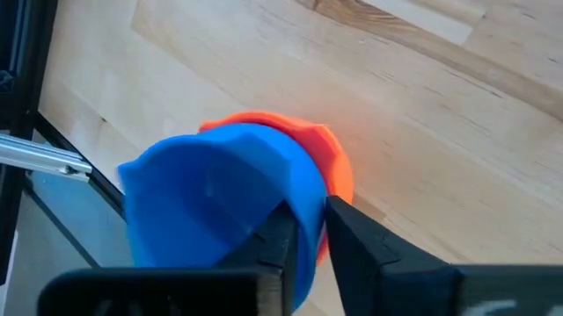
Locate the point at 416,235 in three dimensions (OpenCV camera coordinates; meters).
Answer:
(0.072, 0.043, 0.159)

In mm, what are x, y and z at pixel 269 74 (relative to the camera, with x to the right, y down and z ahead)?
(-12, -56, 187)

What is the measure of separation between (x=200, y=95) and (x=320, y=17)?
102 mm

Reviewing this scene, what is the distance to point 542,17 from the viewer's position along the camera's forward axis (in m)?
0.126

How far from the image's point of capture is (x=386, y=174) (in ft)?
0.533

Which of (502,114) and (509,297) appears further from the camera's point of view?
(502,114)

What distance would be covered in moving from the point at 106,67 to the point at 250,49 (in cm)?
15.5

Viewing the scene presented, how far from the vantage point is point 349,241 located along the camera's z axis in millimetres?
77

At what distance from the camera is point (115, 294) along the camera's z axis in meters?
0.035

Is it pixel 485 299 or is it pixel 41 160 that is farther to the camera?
pixel 41 160

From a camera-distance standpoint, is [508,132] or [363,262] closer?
[363,262]

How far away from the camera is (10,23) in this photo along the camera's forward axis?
282 mm

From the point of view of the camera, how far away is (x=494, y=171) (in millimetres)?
140

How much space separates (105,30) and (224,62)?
0.448ft

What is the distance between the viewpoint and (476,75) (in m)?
0.139

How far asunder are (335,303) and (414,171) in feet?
0.328

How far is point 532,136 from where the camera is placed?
0.132 meters

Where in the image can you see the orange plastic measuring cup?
(339, 171)
